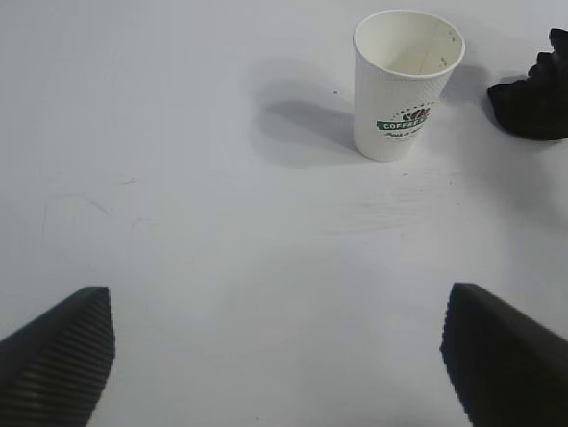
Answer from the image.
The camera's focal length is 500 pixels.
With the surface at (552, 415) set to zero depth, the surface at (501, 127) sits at 41.2 centimetres.
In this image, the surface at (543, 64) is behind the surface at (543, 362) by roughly 38.8 centimetres.
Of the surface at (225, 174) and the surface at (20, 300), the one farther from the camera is the surface at (225, 174).
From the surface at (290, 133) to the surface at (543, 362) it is 41.6 centimetres.
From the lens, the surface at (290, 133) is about 48.7 centimetres away.
